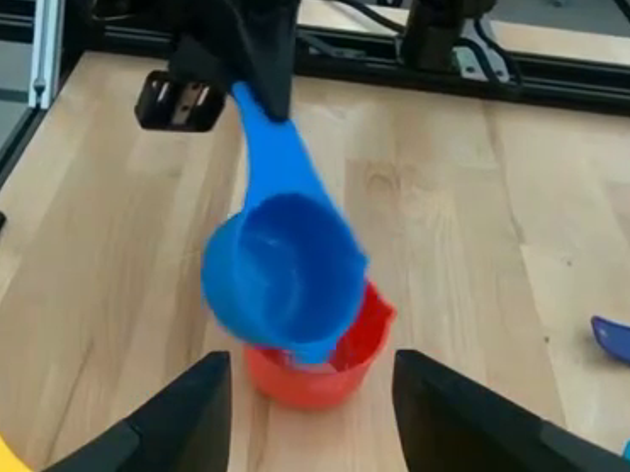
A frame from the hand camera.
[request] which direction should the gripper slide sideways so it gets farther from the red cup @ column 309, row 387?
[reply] left
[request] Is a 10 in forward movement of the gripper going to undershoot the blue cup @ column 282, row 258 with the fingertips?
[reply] no
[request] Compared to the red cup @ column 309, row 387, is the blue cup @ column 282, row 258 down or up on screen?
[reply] up
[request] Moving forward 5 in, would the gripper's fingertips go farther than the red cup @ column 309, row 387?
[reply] no
